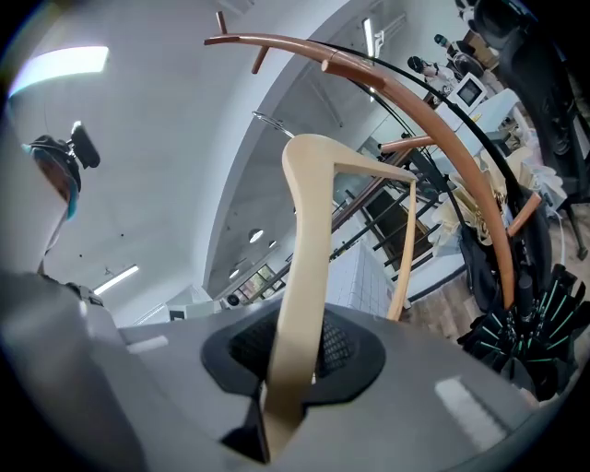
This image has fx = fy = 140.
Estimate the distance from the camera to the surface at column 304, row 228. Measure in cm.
Depth: 9.8 centimetres.
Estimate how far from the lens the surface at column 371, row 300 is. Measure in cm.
Depth: 56.8 centimetres.
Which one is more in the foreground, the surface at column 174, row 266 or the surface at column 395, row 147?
The surface at column 395, row 147, I think.
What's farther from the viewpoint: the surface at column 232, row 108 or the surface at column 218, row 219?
The surface at column 218, row 219 is more distant.
